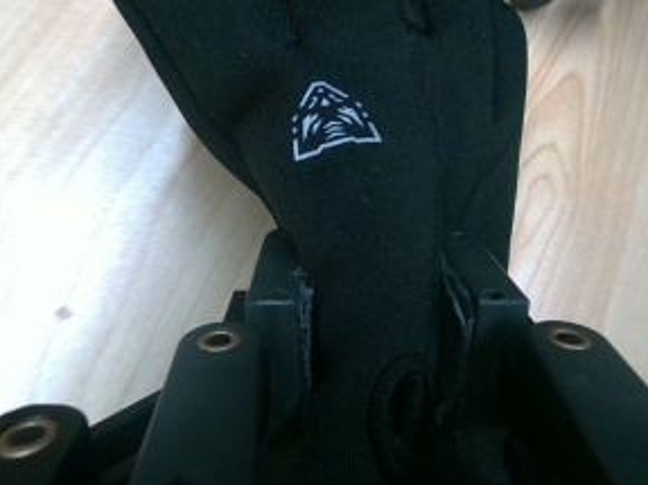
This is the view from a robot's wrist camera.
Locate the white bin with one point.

No white bin visible.

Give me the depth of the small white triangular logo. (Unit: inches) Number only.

3.7

